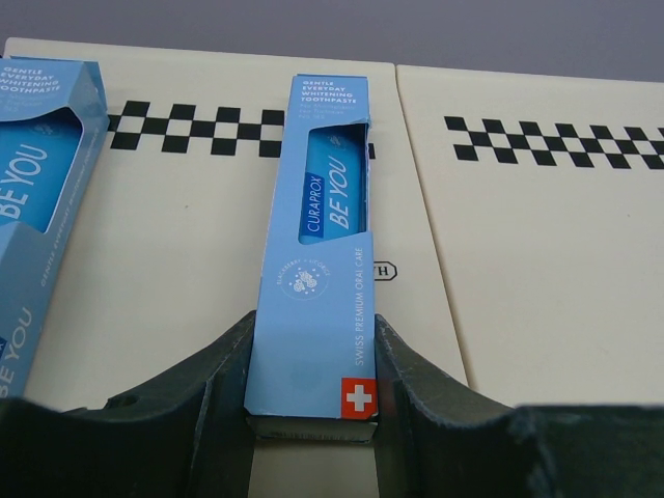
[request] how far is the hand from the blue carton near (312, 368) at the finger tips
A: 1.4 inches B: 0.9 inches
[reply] A
